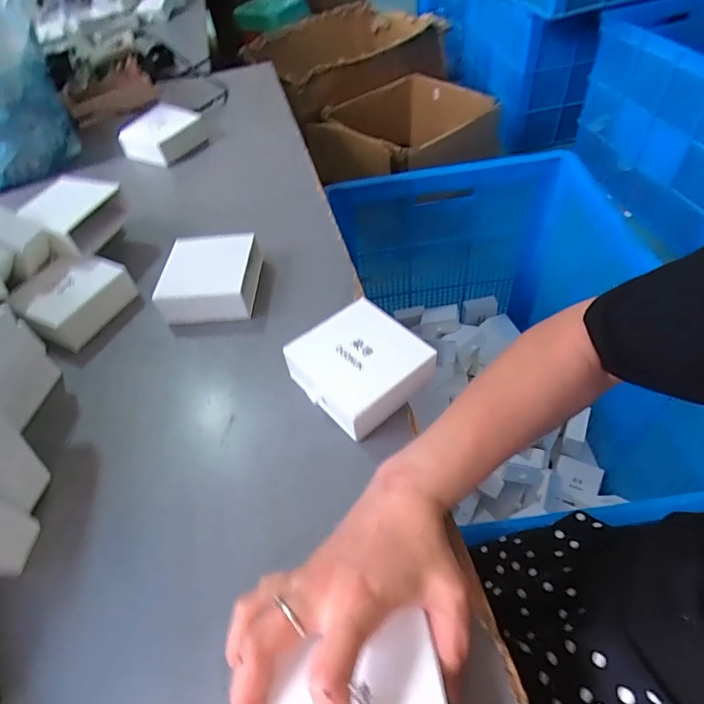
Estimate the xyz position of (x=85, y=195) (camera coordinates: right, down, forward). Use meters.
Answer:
(-0.309, -0.181, 0.535)

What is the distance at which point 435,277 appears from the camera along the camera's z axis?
1302mm

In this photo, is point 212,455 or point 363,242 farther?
point 363,242

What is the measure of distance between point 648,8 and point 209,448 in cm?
225.3

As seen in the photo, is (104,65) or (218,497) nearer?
(218,497)

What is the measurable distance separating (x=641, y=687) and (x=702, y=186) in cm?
155.8

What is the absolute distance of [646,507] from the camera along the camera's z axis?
52.3cm

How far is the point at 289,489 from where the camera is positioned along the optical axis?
35.8cm

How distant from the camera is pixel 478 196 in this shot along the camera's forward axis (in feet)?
3.60

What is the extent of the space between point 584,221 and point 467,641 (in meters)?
1.26

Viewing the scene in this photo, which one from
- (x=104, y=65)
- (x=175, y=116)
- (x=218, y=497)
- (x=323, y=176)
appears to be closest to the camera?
(x=218, y=497)

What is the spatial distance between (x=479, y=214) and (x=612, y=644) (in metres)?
1.01

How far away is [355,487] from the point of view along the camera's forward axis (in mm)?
349

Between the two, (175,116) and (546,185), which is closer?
(175,116)

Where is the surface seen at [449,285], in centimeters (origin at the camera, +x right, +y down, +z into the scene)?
(27.9, -19.0, 132.4)

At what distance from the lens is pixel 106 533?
1.132 feet

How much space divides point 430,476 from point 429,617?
0.08m

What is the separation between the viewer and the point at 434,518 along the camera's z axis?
0.27 meters

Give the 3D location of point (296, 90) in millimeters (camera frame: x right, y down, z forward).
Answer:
(-184, -863, 1537)

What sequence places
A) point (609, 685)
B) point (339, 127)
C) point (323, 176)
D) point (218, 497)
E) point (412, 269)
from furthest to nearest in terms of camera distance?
point (323, 176) > point (339, 127) > point (412, 269) > point (218, 497) > point (609, 685)

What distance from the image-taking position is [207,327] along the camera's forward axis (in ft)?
1.54

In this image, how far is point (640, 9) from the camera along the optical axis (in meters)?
1.73

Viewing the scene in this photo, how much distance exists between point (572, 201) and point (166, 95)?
971 mm
